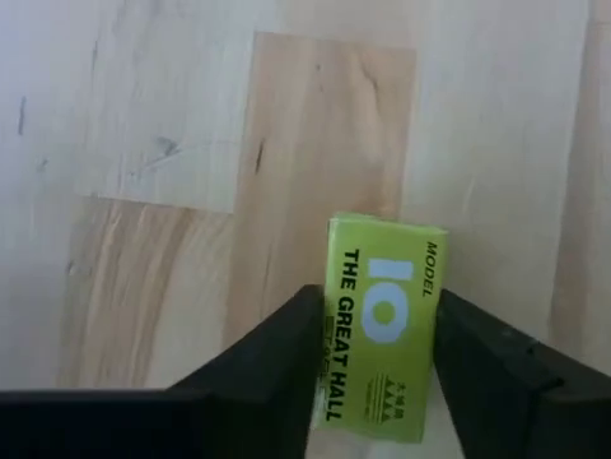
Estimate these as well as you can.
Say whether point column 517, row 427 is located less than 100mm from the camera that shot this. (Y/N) Y
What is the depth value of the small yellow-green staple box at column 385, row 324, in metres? Approx. 0.091m
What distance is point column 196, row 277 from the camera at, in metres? Approx. 0.117m
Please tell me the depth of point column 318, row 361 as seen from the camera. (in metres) Approx. 0.094m
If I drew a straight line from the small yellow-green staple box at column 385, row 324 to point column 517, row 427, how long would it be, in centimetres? Approx. 3.6cm
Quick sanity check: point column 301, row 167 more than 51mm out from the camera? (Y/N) Y
